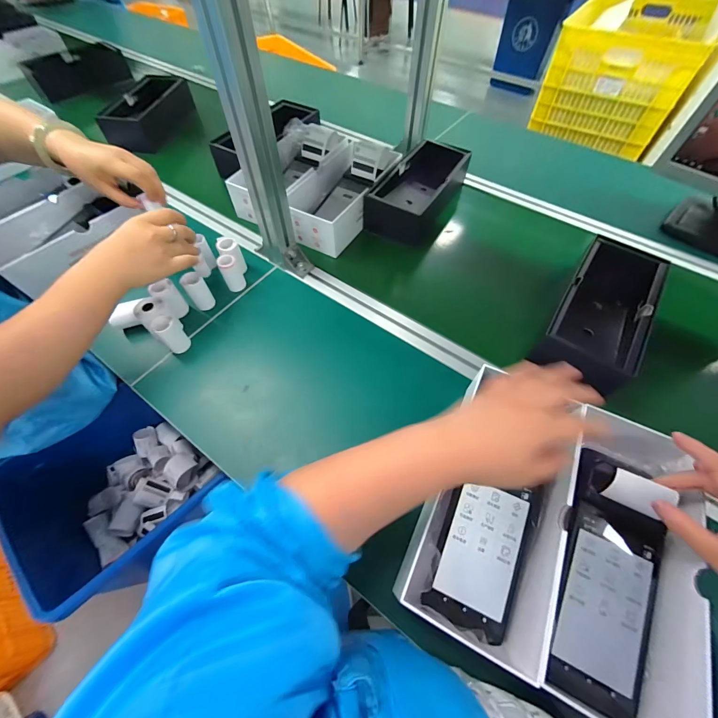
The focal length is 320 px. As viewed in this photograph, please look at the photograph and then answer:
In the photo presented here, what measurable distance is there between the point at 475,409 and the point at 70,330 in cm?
44.7

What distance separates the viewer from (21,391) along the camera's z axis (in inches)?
13.71

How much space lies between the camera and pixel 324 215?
63.8cm

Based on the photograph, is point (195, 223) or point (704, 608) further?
point (195, 223)

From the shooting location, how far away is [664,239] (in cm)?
66.8

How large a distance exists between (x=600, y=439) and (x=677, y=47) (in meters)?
1.375

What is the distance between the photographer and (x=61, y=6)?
5.076 ft

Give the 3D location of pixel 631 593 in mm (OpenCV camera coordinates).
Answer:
(259, 223, 303)

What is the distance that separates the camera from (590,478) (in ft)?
1.108

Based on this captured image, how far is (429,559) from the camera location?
326mm

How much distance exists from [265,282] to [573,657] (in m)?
0.602

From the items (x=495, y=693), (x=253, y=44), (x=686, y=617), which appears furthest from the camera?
(x=253, y=44)

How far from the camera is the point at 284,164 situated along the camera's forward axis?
687 mm

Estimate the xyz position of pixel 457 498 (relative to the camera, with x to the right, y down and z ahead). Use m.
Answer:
(0.107, 0.152, 0.346)

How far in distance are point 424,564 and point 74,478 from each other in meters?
0.729

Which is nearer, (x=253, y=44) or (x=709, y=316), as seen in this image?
(x=253, y=44)

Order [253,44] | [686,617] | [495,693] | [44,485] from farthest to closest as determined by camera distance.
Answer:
[44,485], [253,44], [686,617], [495,693]

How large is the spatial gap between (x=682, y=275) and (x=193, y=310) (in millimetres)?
940

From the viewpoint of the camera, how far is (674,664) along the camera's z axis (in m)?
0.277

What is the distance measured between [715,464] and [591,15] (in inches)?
80.85

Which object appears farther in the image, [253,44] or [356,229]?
[356,229]

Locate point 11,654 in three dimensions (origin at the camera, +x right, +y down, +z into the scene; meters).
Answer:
(-0.808, 0.686, 0.738)

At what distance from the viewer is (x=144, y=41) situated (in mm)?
1764
